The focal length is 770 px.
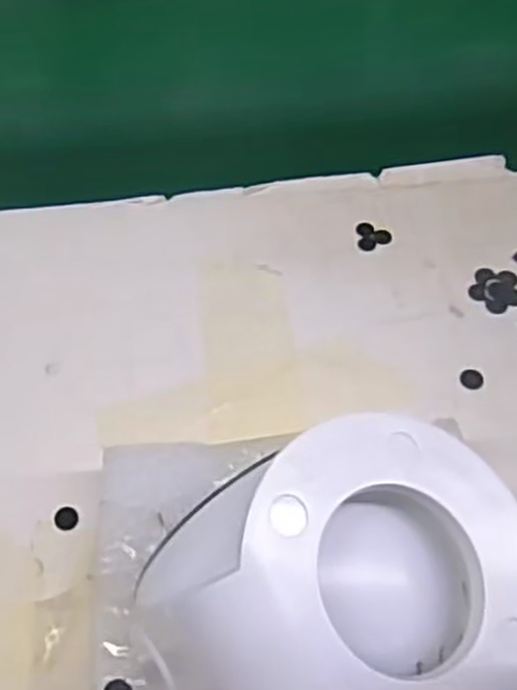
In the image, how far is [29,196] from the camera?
1.256m

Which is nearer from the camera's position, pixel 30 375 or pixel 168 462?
pixel 168 462

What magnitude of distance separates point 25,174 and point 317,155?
487 mm

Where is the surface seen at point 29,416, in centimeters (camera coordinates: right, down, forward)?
(-11.1, 3.4, 36.3)

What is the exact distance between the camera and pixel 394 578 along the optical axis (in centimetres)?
23.0

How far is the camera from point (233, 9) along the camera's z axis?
1122 millimetres

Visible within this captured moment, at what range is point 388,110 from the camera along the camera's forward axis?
1.124m

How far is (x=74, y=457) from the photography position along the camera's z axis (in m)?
0.352

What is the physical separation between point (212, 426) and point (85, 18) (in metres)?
0.992

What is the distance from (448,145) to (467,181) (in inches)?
27.51

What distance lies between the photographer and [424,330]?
399 millimetres

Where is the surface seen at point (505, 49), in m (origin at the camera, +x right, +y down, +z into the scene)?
(0.317, -0.385, 1.016)

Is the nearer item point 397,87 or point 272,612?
point 272,612

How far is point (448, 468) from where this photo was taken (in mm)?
227

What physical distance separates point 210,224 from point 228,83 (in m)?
0.831

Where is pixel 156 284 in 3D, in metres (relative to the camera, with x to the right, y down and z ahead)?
(-0.055, -0.033, 0.408)

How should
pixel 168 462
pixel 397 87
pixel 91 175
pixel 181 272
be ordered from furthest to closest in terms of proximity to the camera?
1. pixel 91 175
2. pixel 397 87
3. pixel 181 272
4. pixel 168 462

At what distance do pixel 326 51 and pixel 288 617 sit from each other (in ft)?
3.488

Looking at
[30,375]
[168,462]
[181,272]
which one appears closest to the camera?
[168,462]

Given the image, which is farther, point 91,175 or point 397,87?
point 91,175

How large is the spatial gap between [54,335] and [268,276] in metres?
0.117

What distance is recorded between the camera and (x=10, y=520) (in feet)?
1.096

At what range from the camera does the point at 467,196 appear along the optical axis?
0.442 meters
